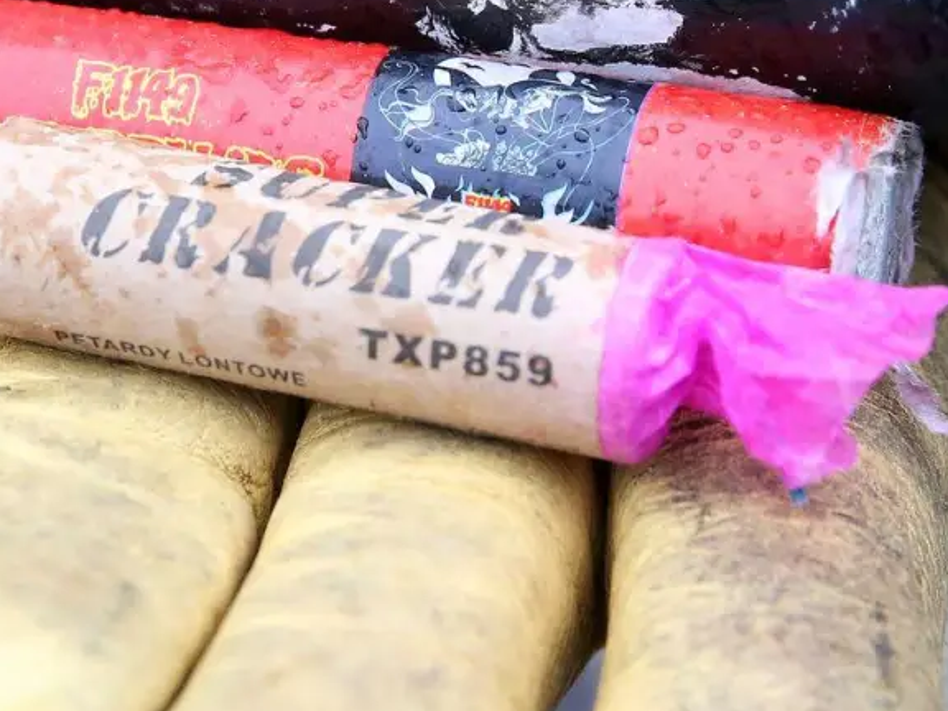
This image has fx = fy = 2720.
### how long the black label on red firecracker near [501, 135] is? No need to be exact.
2 cm

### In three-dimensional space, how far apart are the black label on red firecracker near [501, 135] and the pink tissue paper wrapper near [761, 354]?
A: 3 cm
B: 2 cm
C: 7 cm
A: 3 cm

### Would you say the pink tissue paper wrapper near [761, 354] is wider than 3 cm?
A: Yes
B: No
B: No

